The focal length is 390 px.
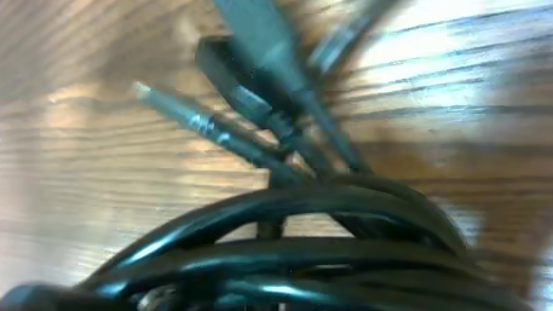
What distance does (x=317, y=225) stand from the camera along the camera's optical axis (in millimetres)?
133

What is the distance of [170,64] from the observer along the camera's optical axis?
0.151 meters

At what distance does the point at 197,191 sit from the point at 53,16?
114 mm

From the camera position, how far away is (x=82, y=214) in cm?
20.7

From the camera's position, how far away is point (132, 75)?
0.164m

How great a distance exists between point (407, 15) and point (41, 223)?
0.761ft

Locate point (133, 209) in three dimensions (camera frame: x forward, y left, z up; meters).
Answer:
(0.182, 0.067, -0.025)

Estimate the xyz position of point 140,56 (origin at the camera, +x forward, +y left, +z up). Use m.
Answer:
(0.159, 0.055, 0.041)

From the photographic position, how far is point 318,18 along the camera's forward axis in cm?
11.6

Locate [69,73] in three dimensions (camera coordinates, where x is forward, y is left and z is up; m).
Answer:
(0.187, 0.100, 0.040)

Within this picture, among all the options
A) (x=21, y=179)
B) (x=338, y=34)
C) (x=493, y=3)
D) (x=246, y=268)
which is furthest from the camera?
(x=21, y=179)

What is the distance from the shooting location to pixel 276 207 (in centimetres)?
7.5

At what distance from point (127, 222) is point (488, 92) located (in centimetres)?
16.0

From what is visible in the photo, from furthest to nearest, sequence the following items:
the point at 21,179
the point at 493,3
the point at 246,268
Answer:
1. the point at 21,179
2. the point at 493,3
3. the point at 246,268

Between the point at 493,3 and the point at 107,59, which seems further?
the point at 107,59

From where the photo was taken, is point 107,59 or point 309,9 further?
point 107,59

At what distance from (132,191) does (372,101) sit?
0.393 feet

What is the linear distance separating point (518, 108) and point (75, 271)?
9.05 inches

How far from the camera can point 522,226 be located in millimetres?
100

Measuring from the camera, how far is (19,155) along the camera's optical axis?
23.0 centimetres

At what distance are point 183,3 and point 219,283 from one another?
107mm

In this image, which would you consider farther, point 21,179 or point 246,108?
point 21,179

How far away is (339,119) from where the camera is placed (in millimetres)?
119
